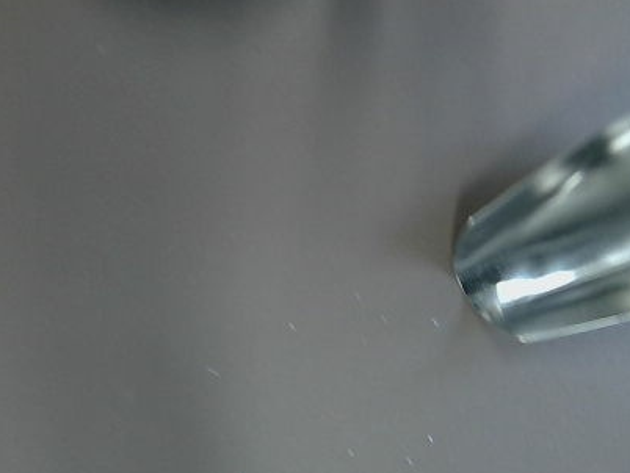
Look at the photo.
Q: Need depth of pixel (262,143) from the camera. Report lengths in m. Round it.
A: 0.37 m
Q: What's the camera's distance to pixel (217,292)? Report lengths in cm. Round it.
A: 37 cm
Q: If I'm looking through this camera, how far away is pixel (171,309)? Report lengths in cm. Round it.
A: 37 cm
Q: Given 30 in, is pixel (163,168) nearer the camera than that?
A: yes
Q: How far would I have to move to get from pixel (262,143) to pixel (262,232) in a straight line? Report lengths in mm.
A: 46 mm
